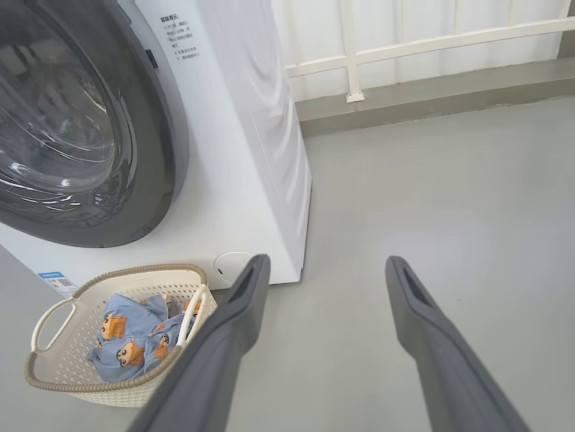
Ranking the spot at pixel x=438, y=239 and the spot at pixel x=237, y=120 by distance from the camera, which comes out farther? Reply in plain English.

The spot at pixel x=438, y=239, it's more distant.

Okay, the spot at pixel x=293, y=35 versus the spot at pixel x=34, y=44: which one's closer to the camera? Reply in plain English.

The spot at pixel x=34, y=44, by the look of it.

How far away does the spot at pixel x=536, y=231 sit from the point where this was shot in millimetres? Reply in plain English.

Maybe 537mm.

Along the viewing direction, how far away is the spot at pixel x=217, y=50 in millimetres? Reply in plain English.

352mm, roughly.

Work out how far the spot at pixel x=500, y=62 is from the camera's viewpoint. (Unit: millimetres) Reply in plain English.

Estimated at 1100mm.

Estimate the true distance between the spot at pixel x=237, y=120 and the spot at pixel x=500, y=62. (Unit: millimetres) Reply in plain English.

The distance is about 1276mm.

Please compute the straight-line distance between the spot at pixel x=293, y=35 and the spot at pixel x=217, y=50. (Unit: millimetres) Reply in plain English.

Around 916mm.

what's the real distance the spot at pixel x=536, y=231 to the spot at pixel x=438, y=239
(Unit: millimetres) Reply in plain English.

Straight line: 190mm.

